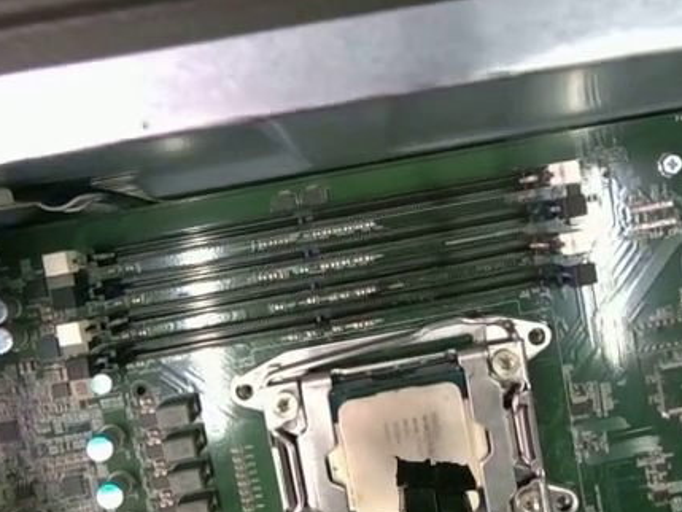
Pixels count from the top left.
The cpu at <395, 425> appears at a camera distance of 196mm.
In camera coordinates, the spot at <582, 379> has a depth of 202mm.
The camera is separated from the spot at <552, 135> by 197mm.
